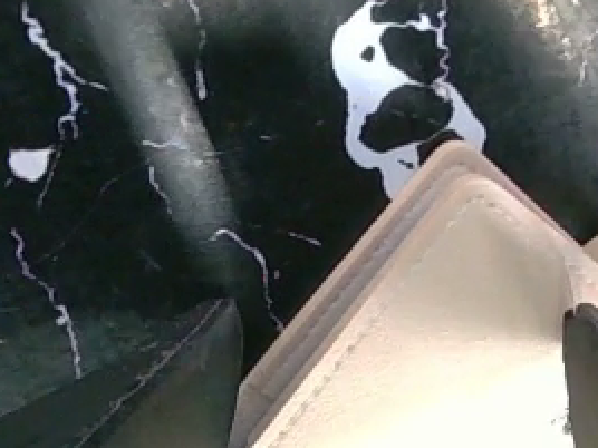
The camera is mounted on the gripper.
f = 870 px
the point at (210, 210) vs the point at (105, 431), which is further away
point at (210, 210)

Distance of the point at (536, 206) from the lens, in cm? A rough figure will do.
16

I'm checking: the point at (230, 244) further than 8cm from the camera? (Y/N)
Y

what's the real distance the point at (210, 210) to the point at (121, 72)
Report lengths in cm. A rough figure will do.
3

What is the distance between the camera and the point at (375, 99), in cm? A rough figure will do.
15

So how far away from us is the point at (76, 337) in this picture, in cm? A rough figure will do.
15

How far is the point at (121, 72) from me, looking through this camera, in cm? A rough figure will do.
14

I'm wondering how far the point at (105, 431) is from the point at (230, 244). Report lengths in cm. A rough figure will do.
6

